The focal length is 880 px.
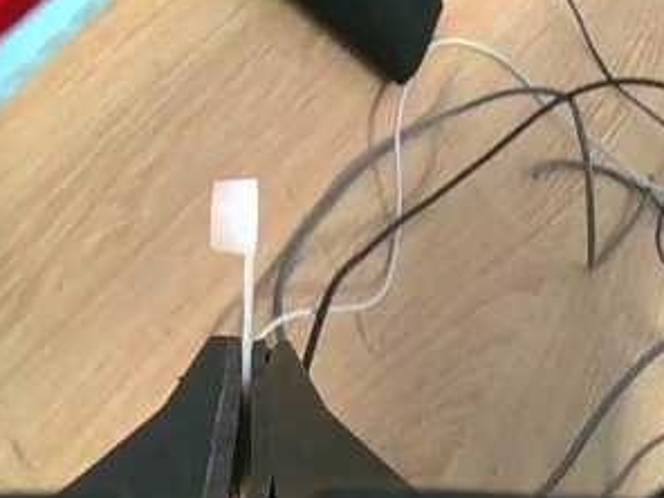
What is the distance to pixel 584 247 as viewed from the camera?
14.46 inches

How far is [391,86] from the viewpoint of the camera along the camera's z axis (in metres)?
0.338

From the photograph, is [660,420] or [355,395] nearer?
[355,395]

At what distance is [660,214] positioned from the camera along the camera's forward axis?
407 mm

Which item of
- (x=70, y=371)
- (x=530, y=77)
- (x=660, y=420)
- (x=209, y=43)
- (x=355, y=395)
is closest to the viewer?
(x=70, y=371)

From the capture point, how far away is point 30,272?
0.226 meters

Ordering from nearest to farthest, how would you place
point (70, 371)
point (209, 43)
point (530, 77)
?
1. point (70, 371)
2. point (209, 43)
3. point (530, 77)

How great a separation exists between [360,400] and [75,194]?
10.6 centimetres

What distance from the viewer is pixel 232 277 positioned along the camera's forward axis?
263 mm

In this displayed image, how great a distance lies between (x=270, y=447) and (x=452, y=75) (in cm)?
28.9

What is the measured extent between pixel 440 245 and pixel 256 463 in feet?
0.771

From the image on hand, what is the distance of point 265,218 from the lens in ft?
0.915

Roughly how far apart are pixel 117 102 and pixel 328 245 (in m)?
0.082

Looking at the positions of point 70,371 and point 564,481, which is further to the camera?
point 564,481

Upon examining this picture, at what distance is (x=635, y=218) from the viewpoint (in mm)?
390

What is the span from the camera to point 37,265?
228mm

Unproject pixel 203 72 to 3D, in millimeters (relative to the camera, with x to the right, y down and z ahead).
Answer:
(-43, -58, 287)

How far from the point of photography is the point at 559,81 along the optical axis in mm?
406

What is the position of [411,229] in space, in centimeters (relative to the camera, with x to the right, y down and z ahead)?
(2.7, -0.7, 31.5)

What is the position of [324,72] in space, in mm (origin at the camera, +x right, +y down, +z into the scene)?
(-4, -64, 320)

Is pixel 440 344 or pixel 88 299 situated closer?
pixel 88 299

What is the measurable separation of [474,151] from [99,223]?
0.542ft

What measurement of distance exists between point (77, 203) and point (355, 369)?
0.100m
